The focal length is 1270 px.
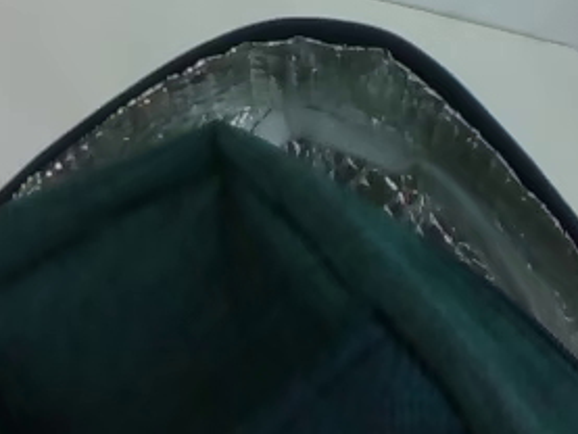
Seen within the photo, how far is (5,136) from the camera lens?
440mm

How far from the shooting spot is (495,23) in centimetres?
84.2

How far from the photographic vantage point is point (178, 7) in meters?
0.568

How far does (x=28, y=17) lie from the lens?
484 millimetres

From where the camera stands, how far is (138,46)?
0.530 metres
